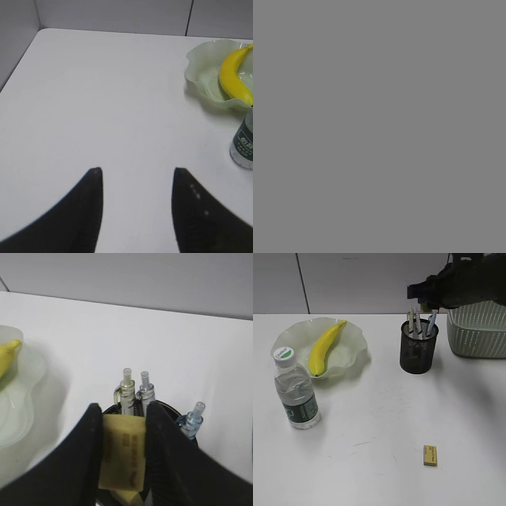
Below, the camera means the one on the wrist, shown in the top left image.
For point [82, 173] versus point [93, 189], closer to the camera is point [93, 189].
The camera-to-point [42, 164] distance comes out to 40.7 cm.
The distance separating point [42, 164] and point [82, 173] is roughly 6.4 cm.
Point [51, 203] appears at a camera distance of 36.4 cm.
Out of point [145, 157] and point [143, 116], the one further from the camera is point [143, 116].
